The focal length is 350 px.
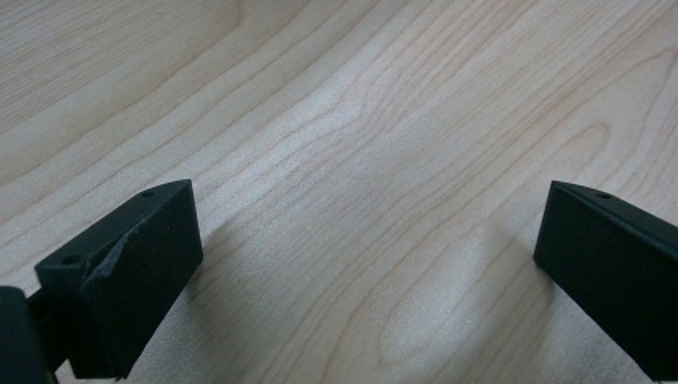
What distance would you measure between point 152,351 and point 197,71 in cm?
10.0

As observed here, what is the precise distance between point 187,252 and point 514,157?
10.7cm

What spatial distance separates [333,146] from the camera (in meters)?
0.12

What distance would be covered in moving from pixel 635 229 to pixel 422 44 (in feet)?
0.35

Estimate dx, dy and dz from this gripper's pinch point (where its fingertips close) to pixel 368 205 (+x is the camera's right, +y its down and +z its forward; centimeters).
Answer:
(0.0, 0.2, 0.0)

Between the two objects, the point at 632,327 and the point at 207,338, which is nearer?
the point at 632,327

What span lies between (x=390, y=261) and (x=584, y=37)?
0.13m

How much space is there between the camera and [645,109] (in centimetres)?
12.9

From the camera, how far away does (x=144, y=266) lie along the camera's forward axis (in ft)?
0.22

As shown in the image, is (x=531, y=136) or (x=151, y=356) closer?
(x=151, y=356)

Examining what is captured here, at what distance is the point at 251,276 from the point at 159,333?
2.9cm

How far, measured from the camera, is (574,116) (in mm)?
128

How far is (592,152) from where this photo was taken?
12.1 cm

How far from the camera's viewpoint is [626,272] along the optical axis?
6.6 centimetres

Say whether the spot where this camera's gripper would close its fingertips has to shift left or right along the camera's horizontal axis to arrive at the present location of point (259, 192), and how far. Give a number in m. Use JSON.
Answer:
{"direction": "left", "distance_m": 0.036}

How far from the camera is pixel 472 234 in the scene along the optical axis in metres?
0.11

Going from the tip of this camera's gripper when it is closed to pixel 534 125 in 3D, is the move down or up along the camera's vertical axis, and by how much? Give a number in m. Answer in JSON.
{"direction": "up", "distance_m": 0.026}

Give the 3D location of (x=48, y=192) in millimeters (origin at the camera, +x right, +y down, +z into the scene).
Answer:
(-95, 0, 113)

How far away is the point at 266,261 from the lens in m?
0.10

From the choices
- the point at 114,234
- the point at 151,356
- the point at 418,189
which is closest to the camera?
the point at 114,234

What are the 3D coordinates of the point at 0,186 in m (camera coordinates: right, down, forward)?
(-0.112, -0.002, 0.114)

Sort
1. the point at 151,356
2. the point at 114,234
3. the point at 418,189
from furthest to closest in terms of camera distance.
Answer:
the point at 418,189 > the point at 151,356 > the point at 114,234

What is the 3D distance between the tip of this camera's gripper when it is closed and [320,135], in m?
0.03

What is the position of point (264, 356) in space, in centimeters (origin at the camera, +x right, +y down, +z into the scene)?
(-2.0, 4.4, 9.3)

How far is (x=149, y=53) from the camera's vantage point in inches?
5.49

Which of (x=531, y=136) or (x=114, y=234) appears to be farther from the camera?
(x=531, y=136)
